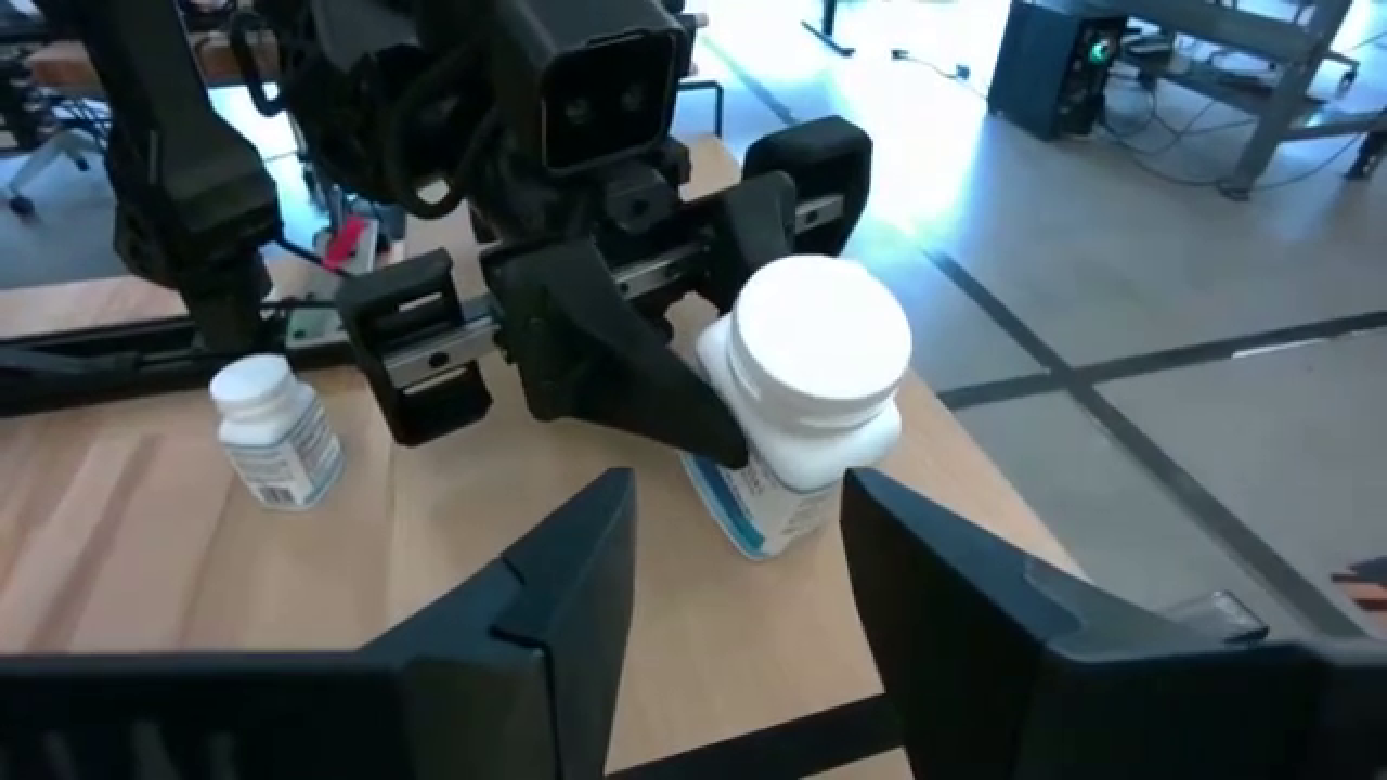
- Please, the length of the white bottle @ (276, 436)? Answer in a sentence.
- It's about 9.1 cm long.
